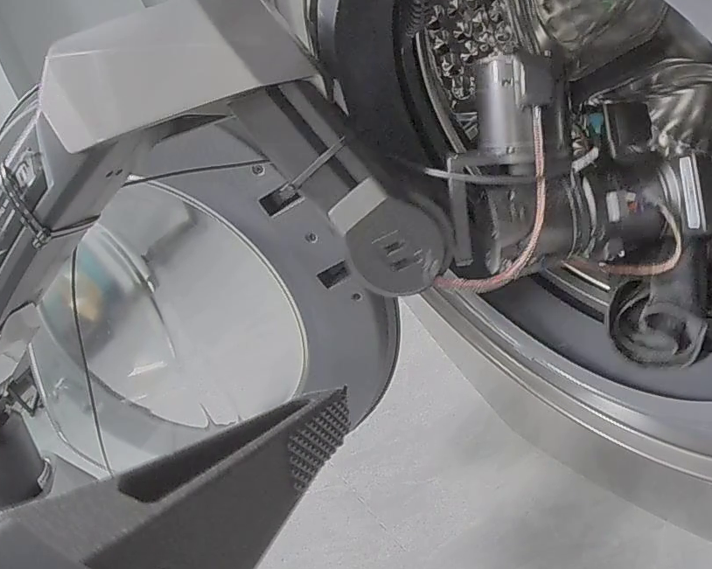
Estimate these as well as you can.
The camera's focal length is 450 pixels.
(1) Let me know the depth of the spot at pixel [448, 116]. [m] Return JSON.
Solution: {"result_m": 0.347}
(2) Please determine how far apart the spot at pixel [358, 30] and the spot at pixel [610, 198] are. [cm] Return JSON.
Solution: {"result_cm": 17.4}
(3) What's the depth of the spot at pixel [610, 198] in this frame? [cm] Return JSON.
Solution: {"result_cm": 22.0}
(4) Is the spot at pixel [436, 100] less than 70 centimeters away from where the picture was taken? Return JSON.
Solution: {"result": true}
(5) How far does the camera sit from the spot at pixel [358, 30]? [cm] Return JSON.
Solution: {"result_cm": 23.8}
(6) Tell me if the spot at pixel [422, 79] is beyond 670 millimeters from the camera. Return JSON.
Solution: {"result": false}
